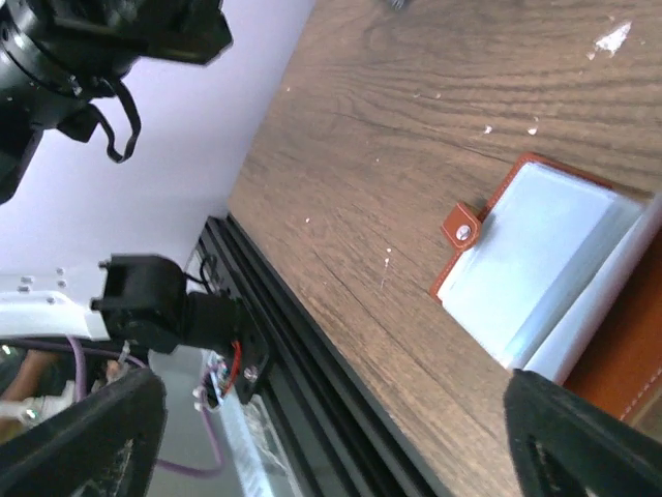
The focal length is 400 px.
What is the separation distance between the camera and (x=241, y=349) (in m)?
0.441

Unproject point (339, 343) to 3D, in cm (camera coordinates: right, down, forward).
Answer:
(0.9, 7.7, 32.8)

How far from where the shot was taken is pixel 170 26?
7.29 inches

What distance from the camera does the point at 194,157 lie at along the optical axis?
2.242ft

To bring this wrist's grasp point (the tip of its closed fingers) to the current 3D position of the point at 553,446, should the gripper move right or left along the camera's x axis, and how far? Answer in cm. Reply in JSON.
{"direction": "right", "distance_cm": 4.1}

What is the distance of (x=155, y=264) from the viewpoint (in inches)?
16.05

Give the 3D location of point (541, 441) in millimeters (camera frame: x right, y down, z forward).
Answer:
(43, 39, 80)

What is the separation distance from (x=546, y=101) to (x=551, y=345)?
145 millimetres

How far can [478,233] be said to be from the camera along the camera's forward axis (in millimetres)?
228

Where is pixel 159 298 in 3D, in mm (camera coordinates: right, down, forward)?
(-162, 48, 386)

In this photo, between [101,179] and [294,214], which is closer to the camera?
[294,214]

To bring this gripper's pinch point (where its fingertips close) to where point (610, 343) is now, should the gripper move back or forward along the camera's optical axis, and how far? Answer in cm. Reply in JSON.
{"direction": "forward", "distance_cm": 8.1}

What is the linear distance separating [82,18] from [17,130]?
0.377 feet

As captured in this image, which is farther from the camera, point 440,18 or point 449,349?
point 440,18

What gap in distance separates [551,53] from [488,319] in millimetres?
170

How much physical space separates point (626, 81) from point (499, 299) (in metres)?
0.129

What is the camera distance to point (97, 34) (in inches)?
6.82

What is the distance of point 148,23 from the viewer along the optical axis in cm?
17.7

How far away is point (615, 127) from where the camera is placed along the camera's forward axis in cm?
20.3

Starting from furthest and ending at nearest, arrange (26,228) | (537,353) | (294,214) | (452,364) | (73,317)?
(26,228)
(294,214)
(73,317)
(452,364)
(537,353)

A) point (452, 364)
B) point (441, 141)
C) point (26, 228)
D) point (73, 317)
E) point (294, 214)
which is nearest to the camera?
point (452, 364)

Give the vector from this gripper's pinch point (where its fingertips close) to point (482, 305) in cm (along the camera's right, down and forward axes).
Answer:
(8.2, -0.3, 12.4)

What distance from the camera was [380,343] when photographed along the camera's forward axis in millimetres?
293

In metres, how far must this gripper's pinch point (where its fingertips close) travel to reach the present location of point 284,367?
0.303

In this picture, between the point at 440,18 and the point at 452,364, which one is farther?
the point at 440,18

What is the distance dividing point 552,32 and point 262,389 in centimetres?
37.7

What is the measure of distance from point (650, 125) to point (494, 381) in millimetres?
147
